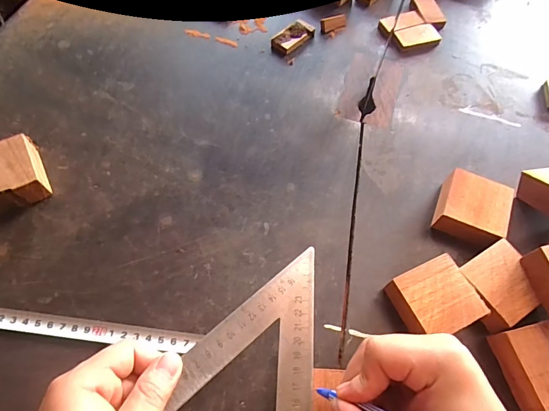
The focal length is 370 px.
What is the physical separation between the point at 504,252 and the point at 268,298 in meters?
0.20

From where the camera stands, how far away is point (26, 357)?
0.28 m

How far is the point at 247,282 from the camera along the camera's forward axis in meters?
0.32

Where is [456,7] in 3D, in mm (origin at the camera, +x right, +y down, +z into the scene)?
(251, -274, 505)

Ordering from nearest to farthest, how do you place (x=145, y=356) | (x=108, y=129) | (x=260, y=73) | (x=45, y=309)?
(x=145, y=356) < (x=45, y=309) < (x=108, y=129) < (x=260, y=73)

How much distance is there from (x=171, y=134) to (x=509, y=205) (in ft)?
1.09

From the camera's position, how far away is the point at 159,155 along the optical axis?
37.1 cm

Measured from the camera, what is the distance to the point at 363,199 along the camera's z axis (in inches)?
14.09

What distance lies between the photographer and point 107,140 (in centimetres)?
37.7

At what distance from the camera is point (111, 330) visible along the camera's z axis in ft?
0.96

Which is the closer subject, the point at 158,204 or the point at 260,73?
the point at 158,204

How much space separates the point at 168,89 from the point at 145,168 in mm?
109

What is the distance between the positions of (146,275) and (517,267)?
31.0 cm

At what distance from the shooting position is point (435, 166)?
1.246 ft

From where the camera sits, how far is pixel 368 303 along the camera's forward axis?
0.31m

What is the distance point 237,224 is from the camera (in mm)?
340

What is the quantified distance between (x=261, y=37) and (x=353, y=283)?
32.2 centimetres

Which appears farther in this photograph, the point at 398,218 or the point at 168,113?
the point at 168,113

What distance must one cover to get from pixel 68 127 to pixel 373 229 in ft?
1.08

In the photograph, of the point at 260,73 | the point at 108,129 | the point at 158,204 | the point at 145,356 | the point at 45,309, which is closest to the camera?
the point at 145,356

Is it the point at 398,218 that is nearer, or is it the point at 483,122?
the point at 398,218

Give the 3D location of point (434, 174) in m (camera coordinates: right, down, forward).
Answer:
(0.164, -0.032, 0.375)

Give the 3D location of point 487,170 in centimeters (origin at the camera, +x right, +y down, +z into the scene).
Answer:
(21.9, -3.6, 37.7)
